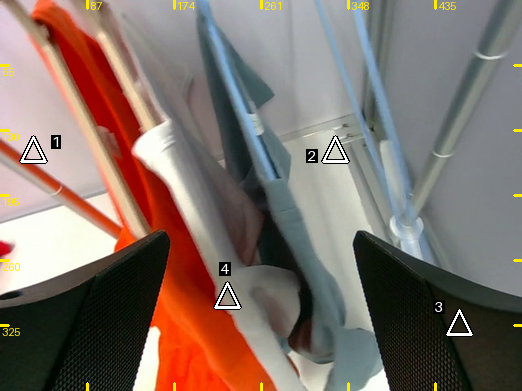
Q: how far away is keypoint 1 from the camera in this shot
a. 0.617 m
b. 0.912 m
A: a. 0.617 m
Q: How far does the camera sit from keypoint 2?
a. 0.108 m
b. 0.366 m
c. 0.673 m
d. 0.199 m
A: c. 0.673 m
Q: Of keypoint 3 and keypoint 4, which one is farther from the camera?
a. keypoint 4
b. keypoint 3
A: a. keypoint 4
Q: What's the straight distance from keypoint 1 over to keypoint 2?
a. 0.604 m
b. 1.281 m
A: a. 0.604 m
